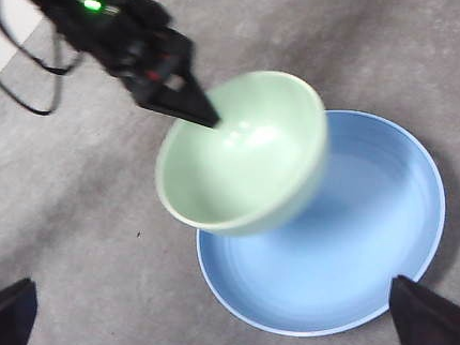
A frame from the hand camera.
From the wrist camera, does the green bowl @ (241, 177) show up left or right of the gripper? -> right
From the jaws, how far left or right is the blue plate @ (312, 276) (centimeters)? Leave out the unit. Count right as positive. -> 7.7
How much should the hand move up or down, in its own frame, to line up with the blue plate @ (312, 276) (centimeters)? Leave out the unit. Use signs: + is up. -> -13.5
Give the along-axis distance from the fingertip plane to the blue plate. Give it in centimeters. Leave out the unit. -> 21.5
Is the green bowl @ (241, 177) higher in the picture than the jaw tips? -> yes
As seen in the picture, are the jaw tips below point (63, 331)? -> no
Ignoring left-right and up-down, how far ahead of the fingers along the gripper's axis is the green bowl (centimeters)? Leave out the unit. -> 27.4
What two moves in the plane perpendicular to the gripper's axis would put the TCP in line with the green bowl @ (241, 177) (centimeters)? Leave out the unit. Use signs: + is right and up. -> 2.4, -7.6
